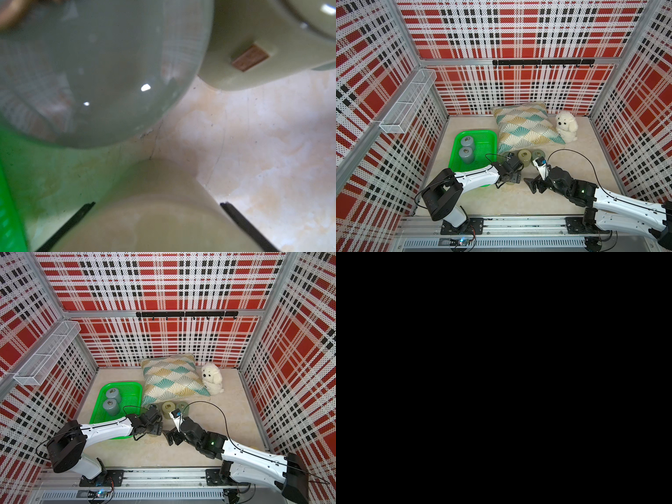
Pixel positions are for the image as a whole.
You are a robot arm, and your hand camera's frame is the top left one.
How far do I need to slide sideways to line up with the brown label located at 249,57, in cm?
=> Approximately 4.5 cm right.
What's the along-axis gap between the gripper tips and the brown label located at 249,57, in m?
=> Looks like 0.015 m.
